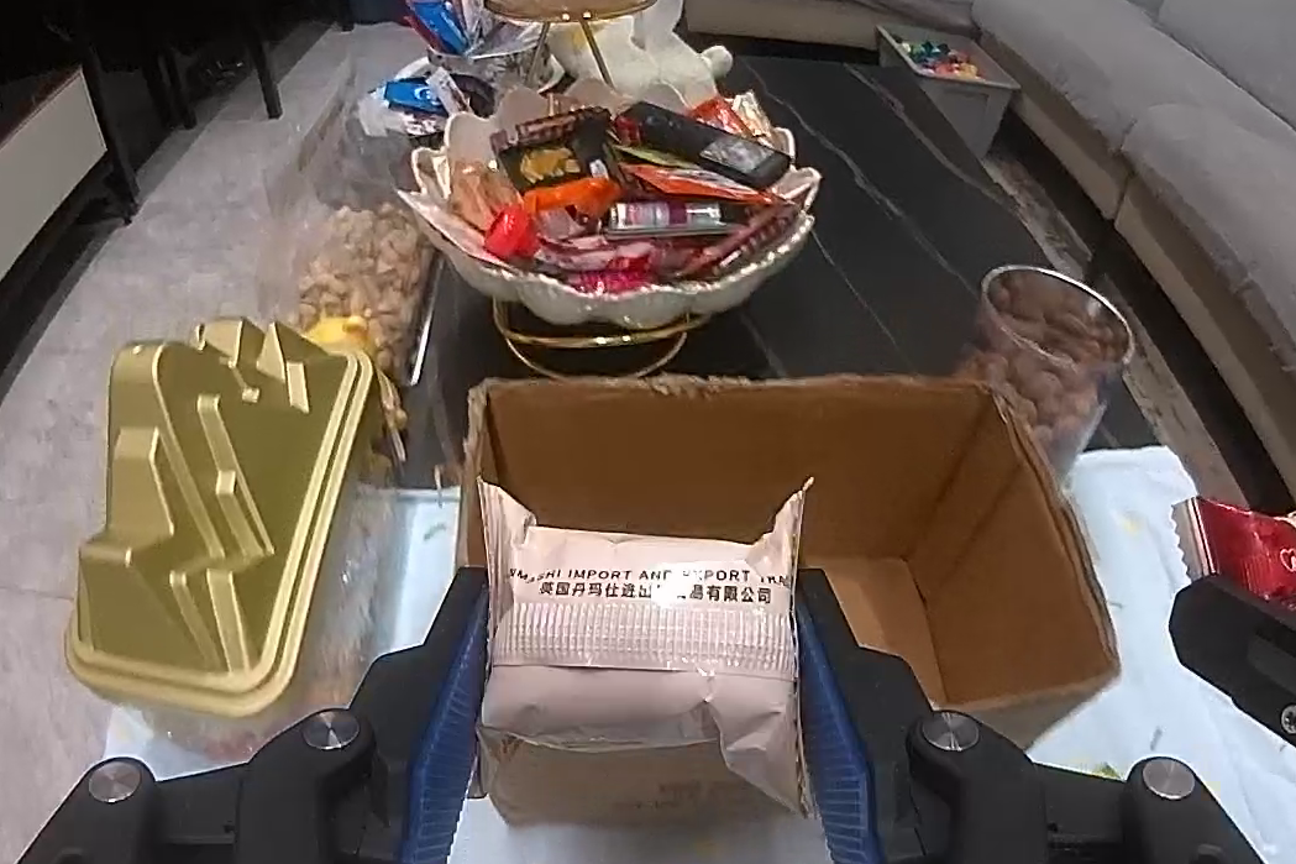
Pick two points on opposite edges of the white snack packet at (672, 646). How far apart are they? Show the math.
Real span ~ 4.1 cm
Edges: (490, 643), (795, 649)
Span in the image = sqrt((795 - 490)**2 + (649 - 643)**2) = 305 px
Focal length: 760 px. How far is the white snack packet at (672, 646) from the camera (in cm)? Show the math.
Depth = focal length * real span / span in the image = 760 * 4.1 / 305 = 10.2 cm
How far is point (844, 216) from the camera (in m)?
0.681
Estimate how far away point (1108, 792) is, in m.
0.066
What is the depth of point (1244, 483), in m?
0.956
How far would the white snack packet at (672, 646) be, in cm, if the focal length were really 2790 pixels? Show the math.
Depth = focal length * real span / span in the image = 2790 * 4.1 / 305 = 37.5 cm
